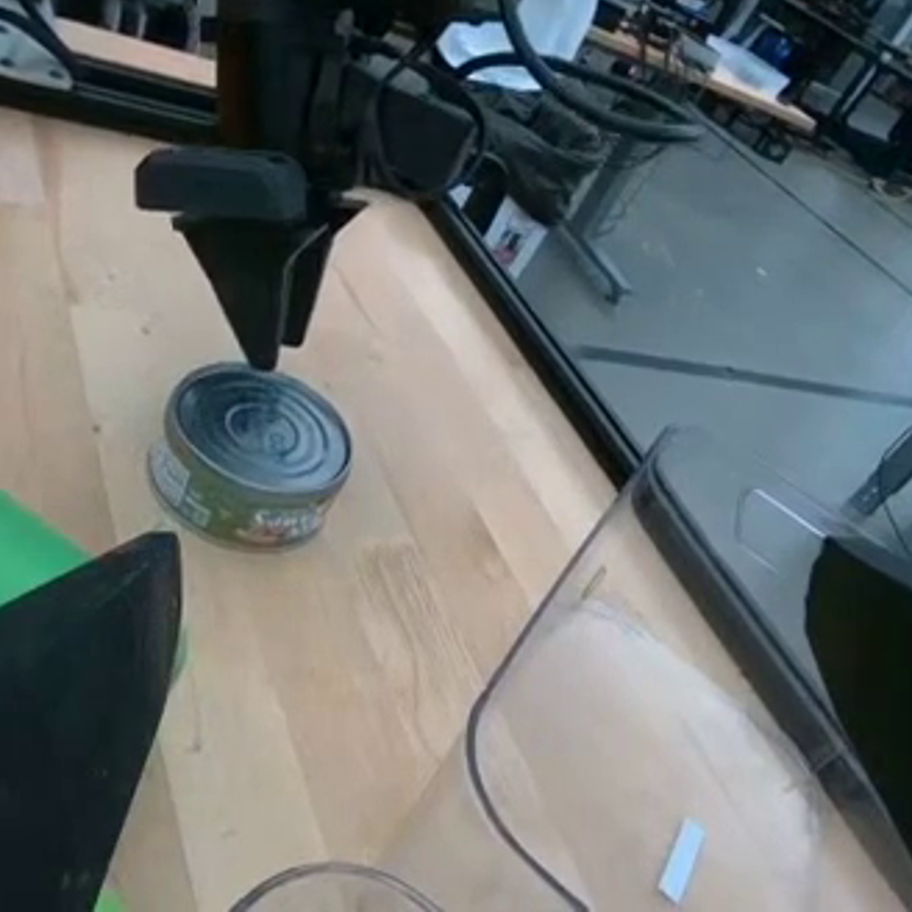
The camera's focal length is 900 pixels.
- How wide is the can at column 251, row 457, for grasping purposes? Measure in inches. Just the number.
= 3.0
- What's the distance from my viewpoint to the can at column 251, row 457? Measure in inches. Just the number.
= 14.7
